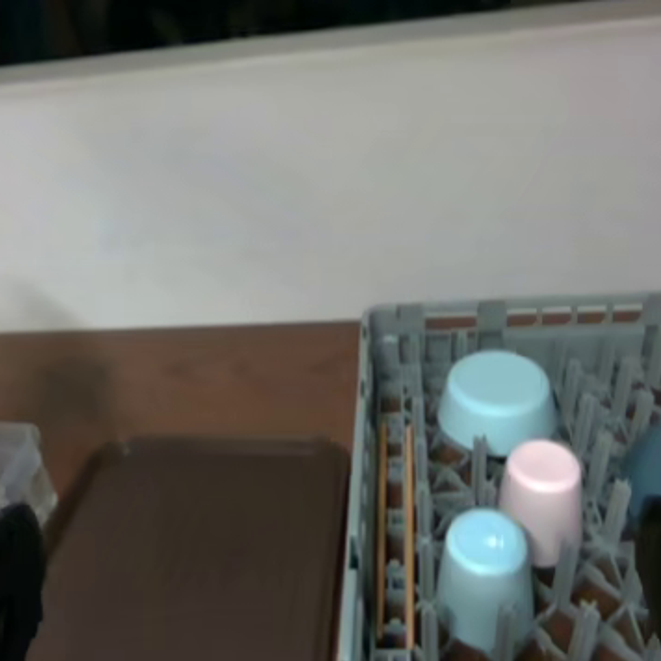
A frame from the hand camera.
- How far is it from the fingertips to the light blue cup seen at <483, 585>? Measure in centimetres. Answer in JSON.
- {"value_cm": 36.4}
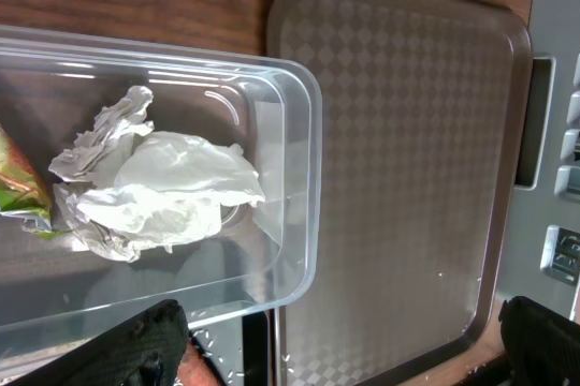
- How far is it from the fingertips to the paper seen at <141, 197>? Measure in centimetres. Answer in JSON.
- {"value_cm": 13.5}
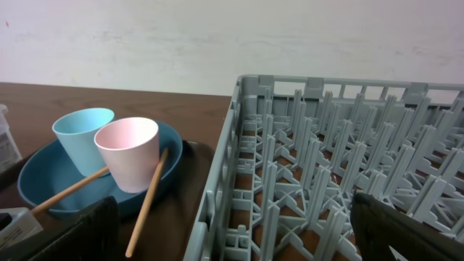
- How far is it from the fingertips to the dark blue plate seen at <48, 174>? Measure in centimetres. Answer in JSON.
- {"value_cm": 33.8}
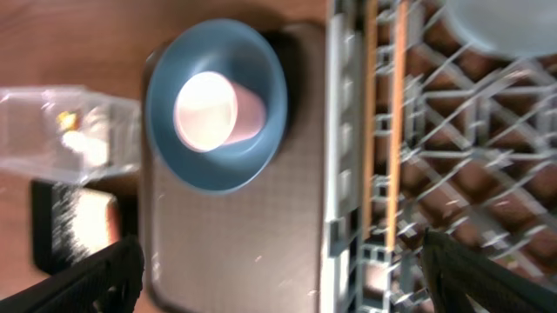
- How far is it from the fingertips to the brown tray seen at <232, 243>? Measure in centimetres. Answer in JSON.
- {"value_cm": 30.8}
